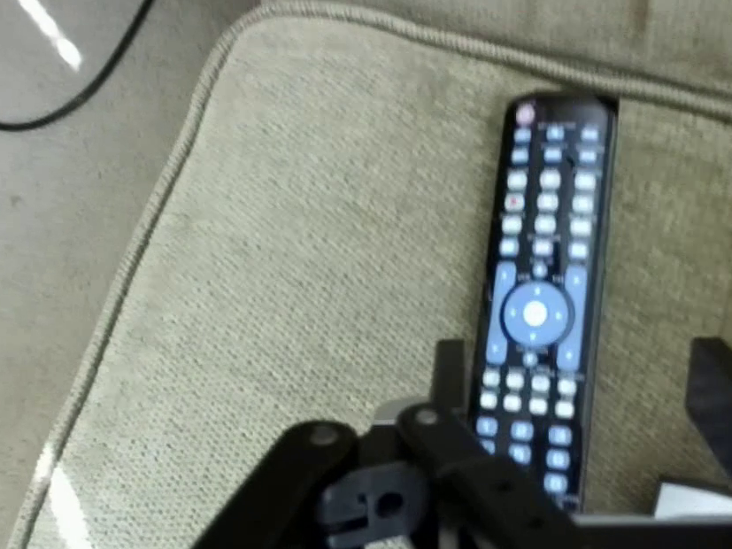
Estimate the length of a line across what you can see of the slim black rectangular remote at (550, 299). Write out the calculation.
Physical span ~ 4.7 cm
Edges: (484, 292), (599, 305)
Span in pixels = sqrt((599 - 484)**2 + (305 - 292)**2) = 116 px
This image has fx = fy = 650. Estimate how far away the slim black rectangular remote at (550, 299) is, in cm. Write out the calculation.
Distance = focal length * physical span / span in pixels = 650 * 4.7 / 116 = 26.3 cm
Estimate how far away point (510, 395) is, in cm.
26.0
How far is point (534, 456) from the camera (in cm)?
25.4
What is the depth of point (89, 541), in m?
0.287
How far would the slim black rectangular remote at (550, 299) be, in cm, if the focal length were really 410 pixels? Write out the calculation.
Distance = focal length * physical span / span in pixels = 410 * 4.7 / 116 = 16.6 cm
